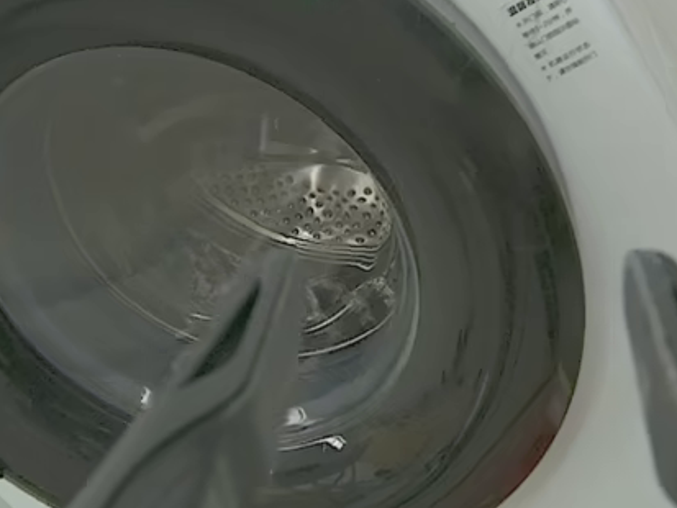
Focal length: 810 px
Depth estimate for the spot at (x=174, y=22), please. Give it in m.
0.420 metres.
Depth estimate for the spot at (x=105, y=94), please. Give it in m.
0.494 metres.
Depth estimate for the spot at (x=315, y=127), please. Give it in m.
0.497 metres.
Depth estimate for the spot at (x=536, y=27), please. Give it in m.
0.403 metres.
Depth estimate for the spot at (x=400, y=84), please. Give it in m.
0.390 metres.
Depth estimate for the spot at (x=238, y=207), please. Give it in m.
0.557 metres.
